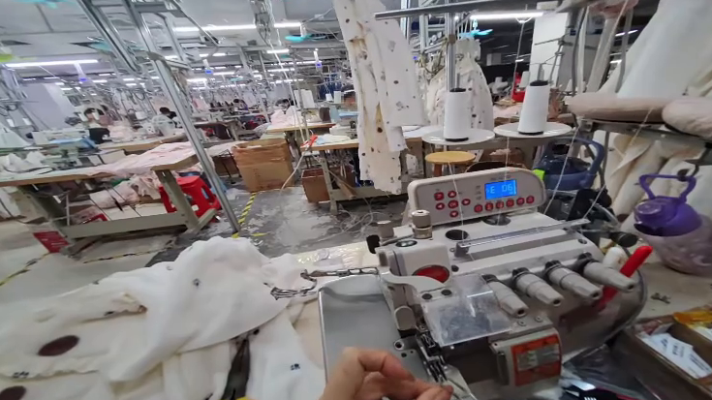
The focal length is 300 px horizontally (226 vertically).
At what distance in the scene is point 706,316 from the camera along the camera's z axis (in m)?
0.308

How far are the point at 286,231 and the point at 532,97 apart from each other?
6.607 feet

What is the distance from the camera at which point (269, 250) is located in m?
2.176

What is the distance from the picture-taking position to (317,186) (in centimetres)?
239.0

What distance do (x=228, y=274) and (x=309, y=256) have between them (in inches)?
7.89

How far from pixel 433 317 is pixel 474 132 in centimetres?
46.2

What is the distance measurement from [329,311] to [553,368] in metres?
0.242

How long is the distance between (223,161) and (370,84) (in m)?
3.560

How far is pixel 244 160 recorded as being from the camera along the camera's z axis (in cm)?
341.2

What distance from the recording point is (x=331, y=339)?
34.3cm

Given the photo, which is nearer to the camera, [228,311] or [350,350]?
[350,350]

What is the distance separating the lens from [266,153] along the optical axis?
3.257m

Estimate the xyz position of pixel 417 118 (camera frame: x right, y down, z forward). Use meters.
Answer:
(0.248, -0.432, 1.179)

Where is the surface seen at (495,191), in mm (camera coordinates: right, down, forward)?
(155, -12, 321)

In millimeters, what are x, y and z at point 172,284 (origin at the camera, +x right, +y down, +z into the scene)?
(-239, 148, 429)

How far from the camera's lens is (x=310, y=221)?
7.595ft

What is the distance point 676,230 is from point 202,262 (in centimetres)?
67.2

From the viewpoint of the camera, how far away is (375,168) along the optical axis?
1.383 meters

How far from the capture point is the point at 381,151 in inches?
53.84
